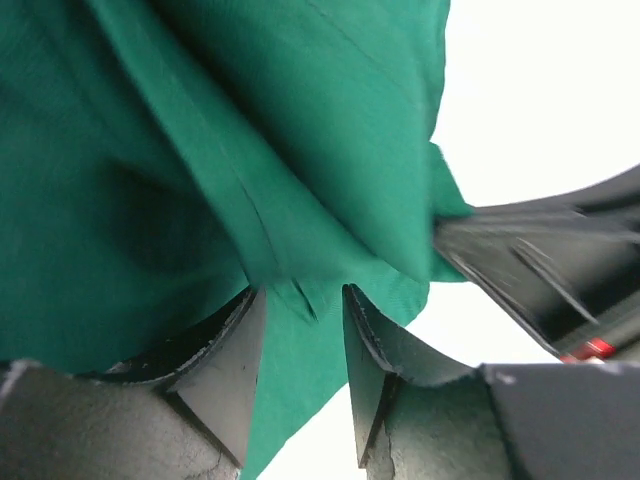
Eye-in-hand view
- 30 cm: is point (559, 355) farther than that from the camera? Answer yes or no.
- No
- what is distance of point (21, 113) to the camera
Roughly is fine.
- I'd estimate 9 cm.
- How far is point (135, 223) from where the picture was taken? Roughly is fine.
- Somewhere near 12 cm.
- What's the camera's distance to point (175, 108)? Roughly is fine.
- It's about 11 cm away.
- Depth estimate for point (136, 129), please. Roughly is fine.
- It's 11 cm away.
